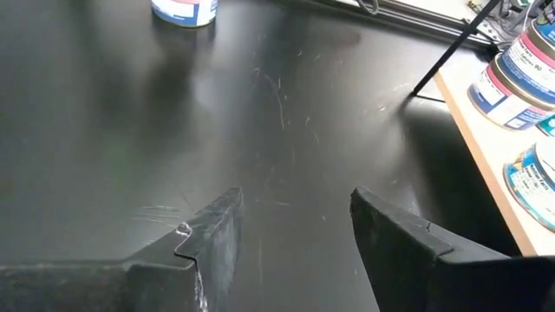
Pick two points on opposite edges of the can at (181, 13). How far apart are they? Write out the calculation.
True size ≈ 7.0 cm
Edges: (156, 13), (215, 13)
Size in the image = 215 - 156 = 59 px
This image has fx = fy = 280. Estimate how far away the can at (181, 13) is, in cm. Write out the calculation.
Distance from the camera = focal length * true size / size in the image = 280 * 7.0 / 59 = 33.2 cm
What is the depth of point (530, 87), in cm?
27.1
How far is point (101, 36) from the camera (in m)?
0.298
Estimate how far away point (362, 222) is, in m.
0.094
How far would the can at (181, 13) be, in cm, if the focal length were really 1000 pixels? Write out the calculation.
Distance from the camera = focal length * true size / size in the image = 1000 * 7.0 / 59 = 118.6 cm
